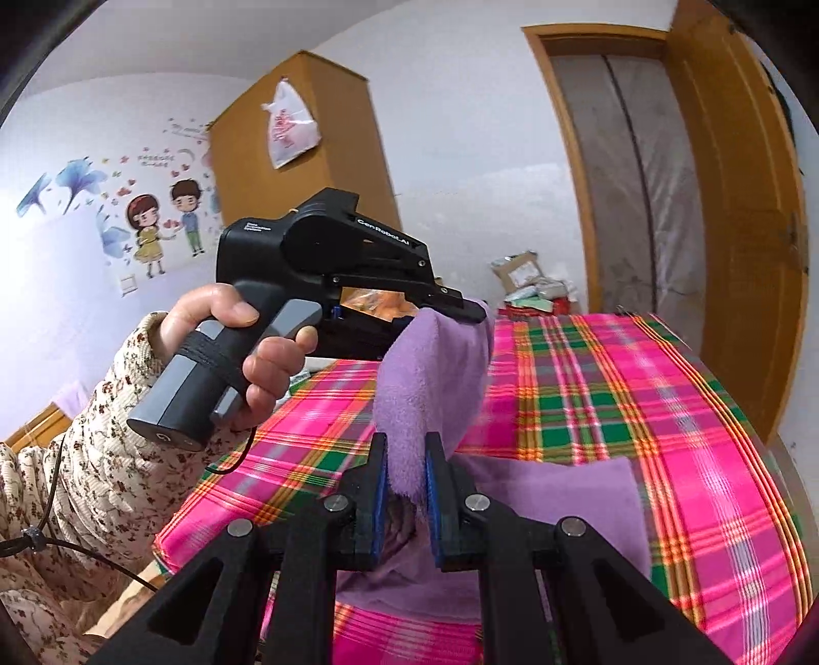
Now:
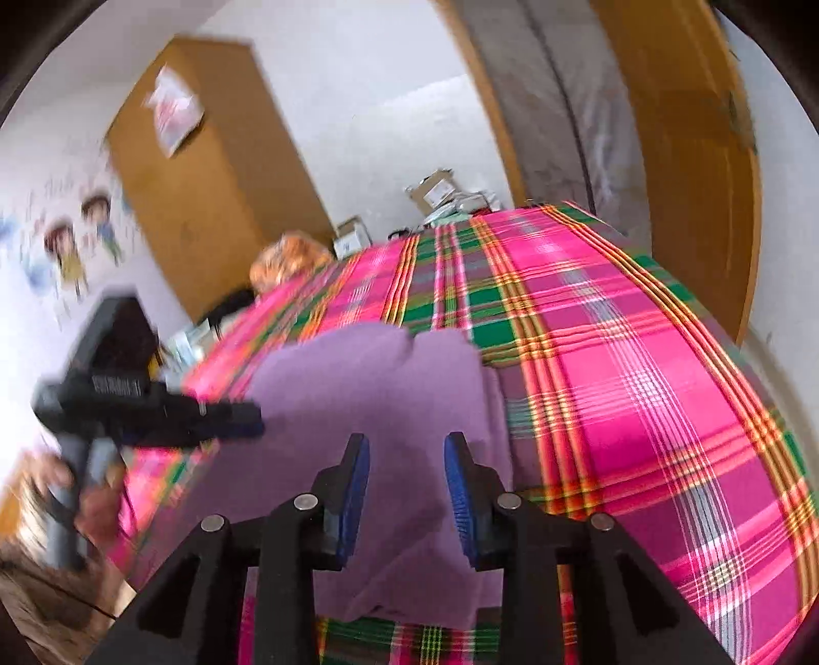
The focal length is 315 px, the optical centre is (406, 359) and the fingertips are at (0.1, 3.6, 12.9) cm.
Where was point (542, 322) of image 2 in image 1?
[649, 428]
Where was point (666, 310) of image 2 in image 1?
[728, 428]
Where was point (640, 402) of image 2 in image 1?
[711, 492]
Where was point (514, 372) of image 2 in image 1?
[635, 464]
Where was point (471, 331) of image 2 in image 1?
[600, 428]
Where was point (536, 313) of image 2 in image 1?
[644, 420]
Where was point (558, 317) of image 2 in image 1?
[659, 426]
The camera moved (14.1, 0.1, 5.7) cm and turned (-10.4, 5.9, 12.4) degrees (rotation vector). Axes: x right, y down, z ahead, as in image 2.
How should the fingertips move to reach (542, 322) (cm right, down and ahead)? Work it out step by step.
In image 1: (649, 428)
Lens distortion: too large to triangulate
Depth ≈ 25.7 cm
Right of the camera ≈ 11.9 cm
Down from the camera ≈ -3.2 cm
From the fingertips = (right, down, depth) − fingertips = (11.9, -3.2, 25.7) − (0.1, 3.6, 12.9) = (11.8, -6.8, 12.8) cm
Between the fingers? no
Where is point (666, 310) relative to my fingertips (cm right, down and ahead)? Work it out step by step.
In image 1: (728, 428)
Lens distortion: too large to triangulate
Depth ≈ 20.3 cm
Right of the camera ≈ 22.9 cm
Down from the camera ≈ -4.3 cm
From the fingertips = (right, down, depth) − fingertips = (22.9, -4.3, 20.3) − (0.1, 3.6, 12.9) = (22.8, -7.9, 7.4) cm
Between the fingers? no
